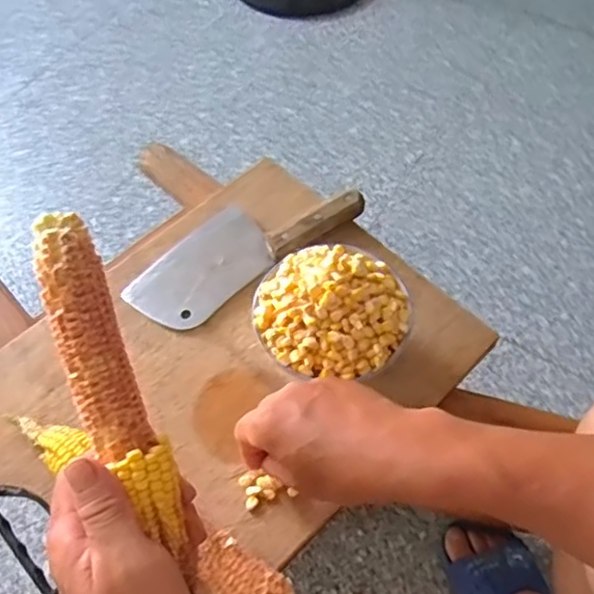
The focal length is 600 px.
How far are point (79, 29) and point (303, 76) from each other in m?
0.500

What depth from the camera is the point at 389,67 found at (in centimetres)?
119.4

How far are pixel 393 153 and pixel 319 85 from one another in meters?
0.227

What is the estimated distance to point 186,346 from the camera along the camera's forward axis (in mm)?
518

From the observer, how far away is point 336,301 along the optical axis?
0.437 meters

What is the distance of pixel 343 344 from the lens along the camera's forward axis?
17.22 inches

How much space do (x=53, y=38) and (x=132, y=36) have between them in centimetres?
16.7

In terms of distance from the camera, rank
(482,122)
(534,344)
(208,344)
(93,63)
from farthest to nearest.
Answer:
(93,63) > (482,122) > (534,344) > (208,344)

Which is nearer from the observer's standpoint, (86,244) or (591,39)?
(86,244)

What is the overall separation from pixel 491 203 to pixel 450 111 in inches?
8.65

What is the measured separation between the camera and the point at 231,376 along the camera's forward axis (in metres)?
0.507

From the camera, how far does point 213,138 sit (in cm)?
113.1

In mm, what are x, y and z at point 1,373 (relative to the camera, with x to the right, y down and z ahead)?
(-240, 62, 489)

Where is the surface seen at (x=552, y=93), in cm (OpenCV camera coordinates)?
(48.4, -38.7, 114.4)

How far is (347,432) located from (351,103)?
0.934 m

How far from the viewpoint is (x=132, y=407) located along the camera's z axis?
0.326 m

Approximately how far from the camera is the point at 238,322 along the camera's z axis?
535mm

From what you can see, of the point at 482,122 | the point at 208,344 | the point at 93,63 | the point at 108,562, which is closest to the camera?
the point at 108,562

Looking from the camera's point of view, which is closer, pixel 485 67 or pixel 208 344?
pixel 208 344

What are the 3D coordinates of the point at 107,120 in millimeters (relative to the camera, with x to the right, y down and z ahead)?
(-364, -340, 1159)

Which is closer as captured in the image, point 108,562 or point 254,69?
point 108,562

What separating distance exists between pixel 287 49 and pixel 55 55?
1.580 ft

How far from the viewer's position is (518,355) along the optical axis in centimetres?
90.5
